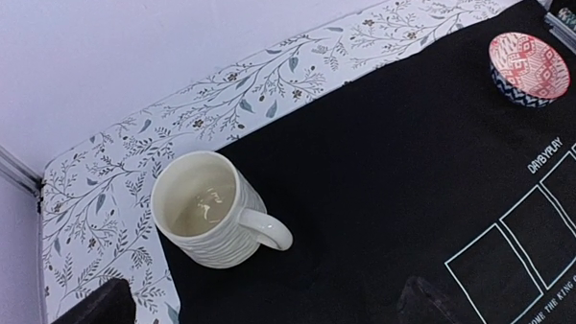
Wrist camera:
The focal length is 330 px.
### Along the approach vector, what's the offset from the TCP to the cream mug at (209, 212)?
Options: 211 millimeters | 110 millimeters
211 millimeters

### Along the approach vector, what's the offset from the TCP to the floral cloth at (99, 231)?
Options: 486 millimeters | 1029 millimeters | 230 millimeters | 2177 millimeters
230 millimeters

### To center the gripper on the cream mug at (209, 212), go left or right?
Options: right | left
left

### how far left or right do the fingers have to go to be in line with the floral cloth at (99, 231)
Options: 223 millimeters left | 223 millimeters right
223 millimeters left

